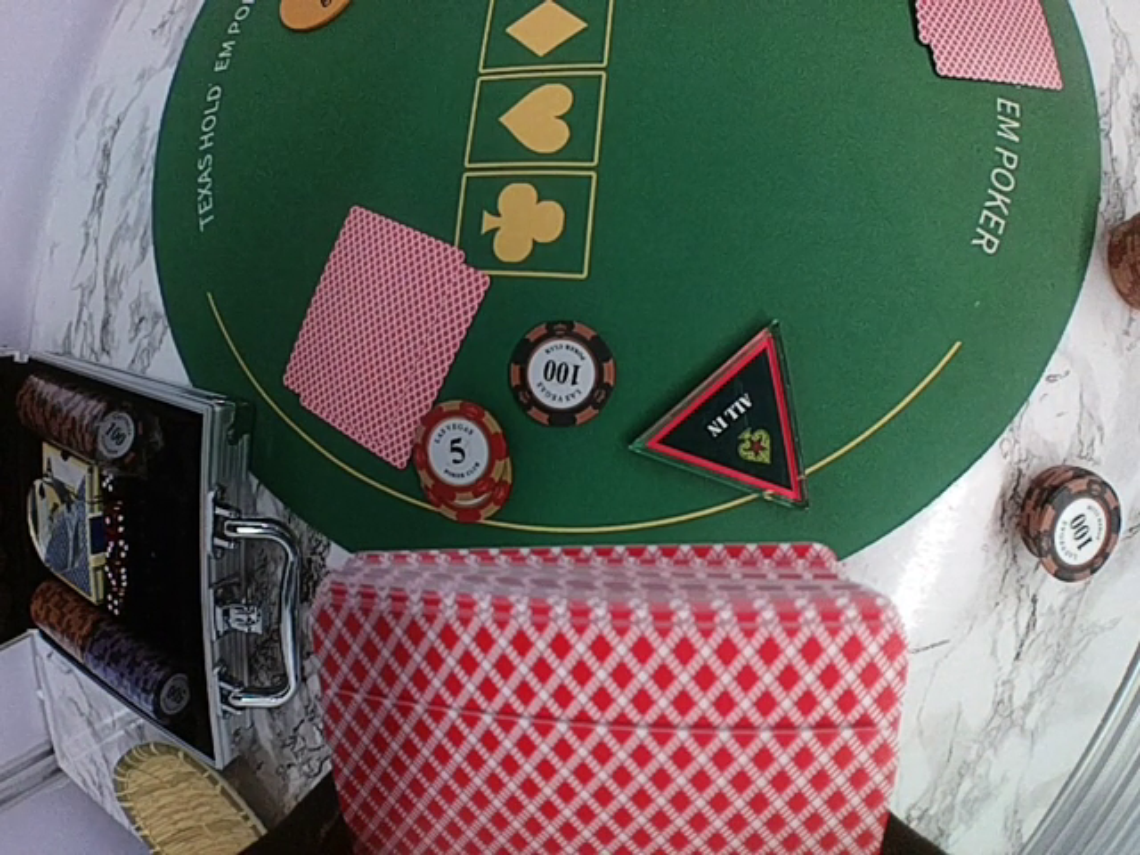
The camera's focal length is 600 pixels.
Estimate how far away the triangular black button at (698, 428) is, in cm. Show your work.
Physical size ≈ 5.7 cm
Endpoints: (639, 439), (793, 413)
Size in pixels = sqrt((793 - 639)^2 + (439 - 413)^2) = 156 px
Distance from the camera = focal length * physical size / size in pixels = 600 * 5.7 / 156 = 21.9 cm
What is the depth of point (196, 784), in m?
0.298
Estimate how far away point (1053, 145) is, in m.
0.173
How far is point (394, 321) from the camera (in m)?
0.240
